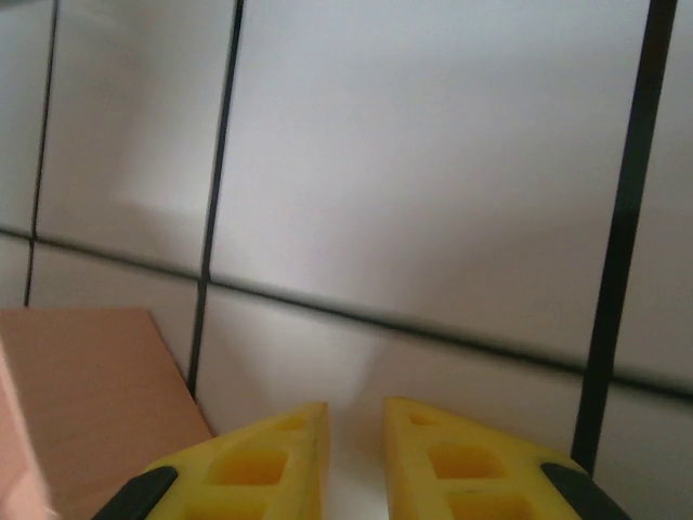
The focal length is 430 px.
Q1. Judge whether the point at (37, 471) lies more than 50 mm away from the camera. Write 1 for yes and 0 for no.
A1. 1

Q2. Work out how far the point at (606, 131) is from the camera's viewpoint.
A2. approximately 76 mm

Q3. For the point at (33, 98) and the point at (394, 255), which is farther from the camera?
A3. the point at (33, 98)

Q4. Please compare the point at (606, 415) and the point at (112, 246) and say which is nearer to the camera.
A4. the point at (606, 415)

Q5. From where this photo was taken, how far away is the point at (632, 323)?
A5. approximately 73 mm

